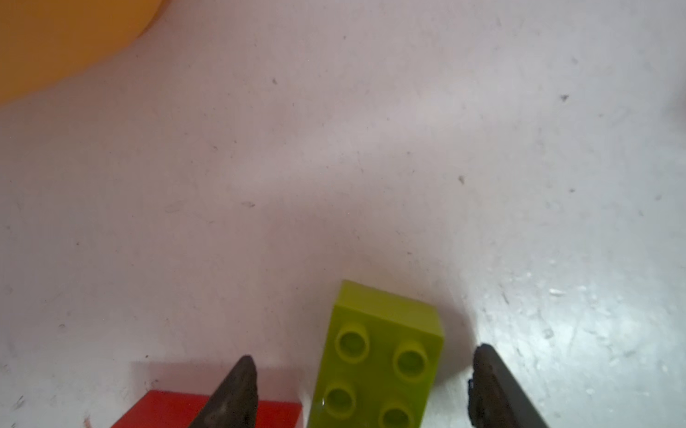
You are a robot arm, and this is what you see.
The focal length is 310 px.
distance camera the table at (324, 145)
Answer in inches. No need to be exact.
4 in
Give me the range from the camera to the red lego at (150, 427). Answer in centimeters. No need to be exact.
11 cm
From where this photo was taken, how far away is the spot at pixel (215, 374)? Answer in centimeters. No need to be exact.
12 cm
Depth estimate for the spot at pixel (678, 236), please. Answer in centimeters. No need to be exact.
9 cm
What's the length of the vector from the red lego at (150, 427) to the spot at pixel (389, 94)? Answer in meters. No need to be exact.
0.13 m
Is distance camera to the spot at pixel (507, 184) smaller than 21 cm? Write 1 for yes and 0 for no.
1
